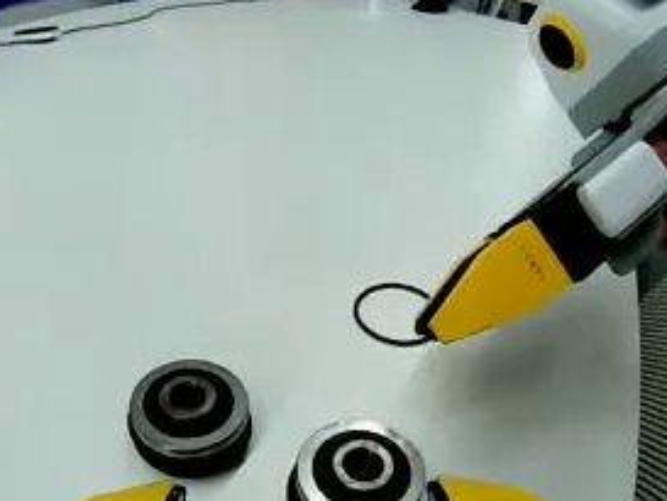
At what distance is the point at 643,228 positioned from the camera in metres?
0.170

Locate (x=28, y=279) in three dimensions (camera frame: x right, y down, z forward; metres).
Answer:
(-0.159, 0.016, 0.237)

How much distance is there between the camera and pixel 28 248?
0.260 m

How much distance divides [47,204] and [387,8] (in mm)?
1242

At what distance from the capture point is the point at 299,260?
27.7 cm

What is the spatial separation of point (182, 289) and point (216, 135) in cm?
20.6

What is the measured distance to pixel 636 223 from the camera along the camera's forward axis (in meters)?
0.156

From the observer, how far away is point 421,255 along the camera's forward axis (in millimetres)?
293

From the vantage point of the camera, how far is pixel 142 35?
785 millimetres

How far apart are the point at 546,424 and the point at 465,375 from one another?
0.042 m

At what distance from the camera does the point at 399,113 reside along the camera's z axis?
50.8 centimetres

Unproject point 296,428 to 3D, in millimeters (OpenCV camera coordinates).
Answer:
(-13, 67, 186)

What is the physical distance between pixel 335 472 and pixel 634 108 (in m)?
0.184

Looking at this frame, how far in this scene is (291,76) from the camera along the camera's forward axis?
587 mm

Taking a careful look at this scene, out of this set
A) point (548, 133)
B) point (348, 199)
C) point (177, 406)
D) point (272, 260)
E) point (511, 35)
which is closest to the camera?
point (177, 406)

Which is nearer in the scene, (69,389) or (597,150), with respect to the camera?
(69,389)

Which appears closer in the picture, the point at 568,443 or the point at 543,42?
the point at 568,443
